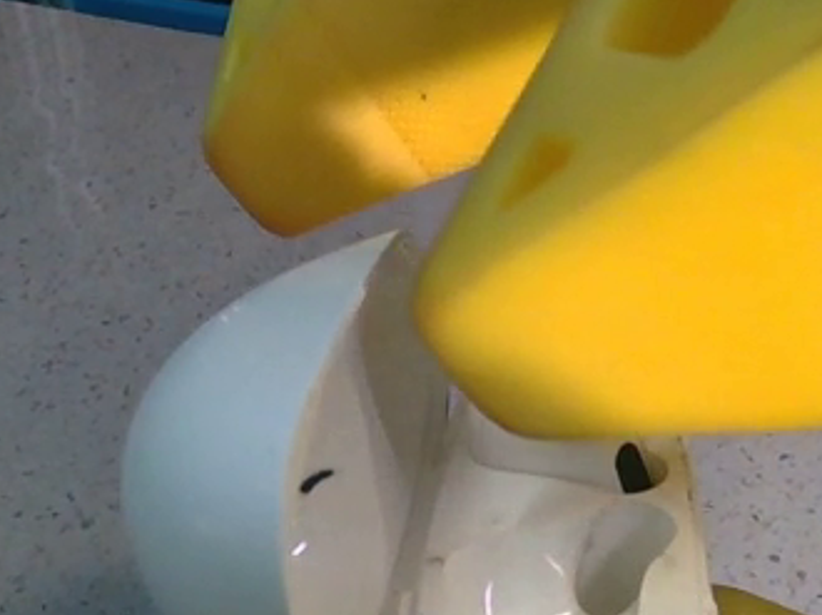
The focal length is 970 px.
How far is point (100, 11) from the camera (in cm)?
70.2
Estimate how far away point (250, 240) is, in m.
0.454
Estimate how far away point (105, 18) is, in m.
0.658
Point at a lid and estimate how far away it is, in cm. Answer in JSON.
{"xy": [285, 439], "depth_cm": 5.2}
